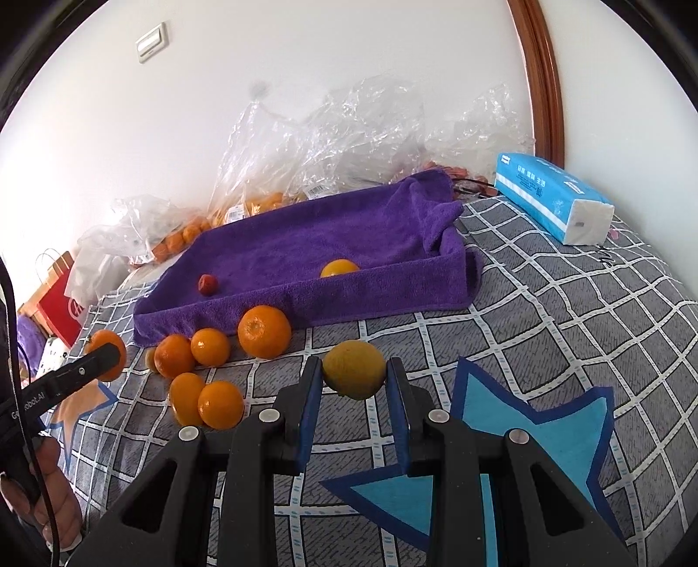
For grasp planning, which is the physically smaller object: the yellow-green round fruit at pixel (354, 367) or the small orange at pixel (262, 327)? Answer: the yellow-green round fruit
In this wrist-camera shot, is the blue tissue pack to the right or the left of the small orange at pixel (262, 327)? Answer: right
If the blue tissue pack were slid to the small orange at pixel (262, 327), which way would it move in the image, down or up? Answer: down
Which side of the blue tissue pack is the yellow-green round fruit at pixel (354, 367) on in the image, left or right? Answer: left
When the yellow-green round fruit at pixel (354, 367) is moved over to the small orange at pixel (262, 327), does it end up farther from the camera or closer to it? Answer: farther
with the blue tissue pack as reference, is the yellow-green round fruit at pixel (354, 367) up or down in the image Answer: down
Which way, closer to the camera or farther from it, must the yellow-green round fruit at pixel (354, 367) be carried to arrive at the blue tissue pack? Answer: farther
